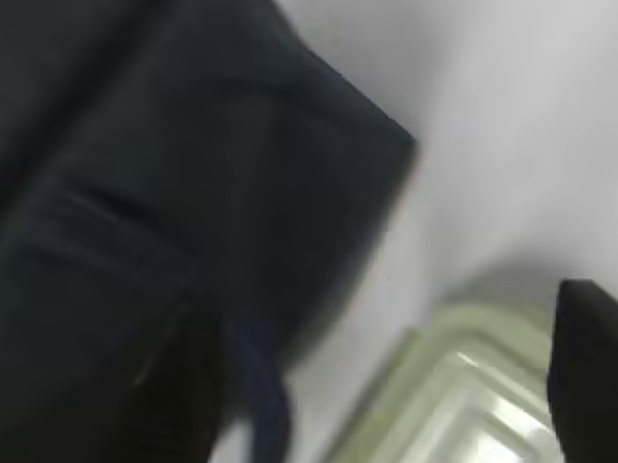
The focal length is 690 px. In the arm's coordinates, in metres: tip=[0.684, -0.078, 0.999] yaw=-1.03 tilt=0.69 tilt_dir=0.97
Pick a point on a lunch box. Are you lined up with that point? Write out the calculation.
Lunch box: pixel (460, 449)
Where the gripper would land if it went straight down: (508, 320)
Gap right in the picture: about -0.019 m
Gap up in the picture: about -0.047 m
Picture right, in the arm's axes = (cos(yaw), sin(yaw)) = (cos(-1.03), sin(-1.03)) = (0.515, -0.857)
Picture up, in the arm's axes = (-sin(yaw), cos(yaw)) = (0.857, 0.515)
Move = gap right * picture right + gap up * picture up = -0.019 * (0.515, -0.857) + (-0.047) * (0.857, 0.515) = (-0.050, -0.008) m
Target = tip + move = (0.684, -0.078) + (-0.050, -0.008) = (0.634, -0.086) m
Length of the move = sqrt((-0.050)^2 + (-0.008)^2) = 0.051 m
Lined up (within 0.02 m)? 0.051 >= 0.02, so no
